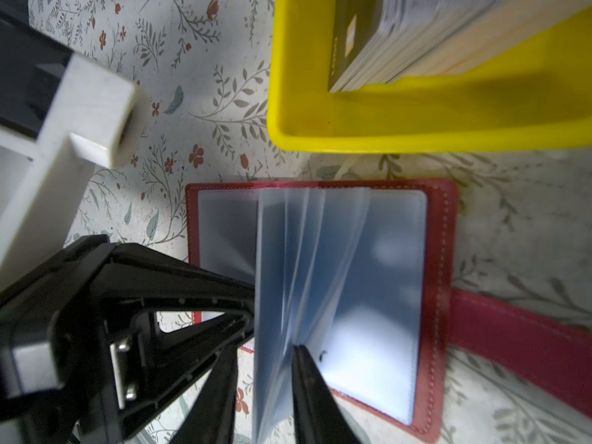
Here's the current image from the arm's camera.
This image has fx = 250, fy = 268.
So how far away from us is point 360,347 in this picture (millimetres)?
129
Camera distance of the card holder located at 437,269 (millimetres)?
111
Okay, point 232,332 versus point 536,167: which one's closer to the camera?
point 536,167
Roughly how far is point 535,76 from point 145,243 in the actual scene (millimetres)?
266
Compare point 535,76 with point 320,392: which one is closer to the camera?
point 320,392
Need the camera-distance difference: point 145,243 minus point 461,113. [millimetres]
118
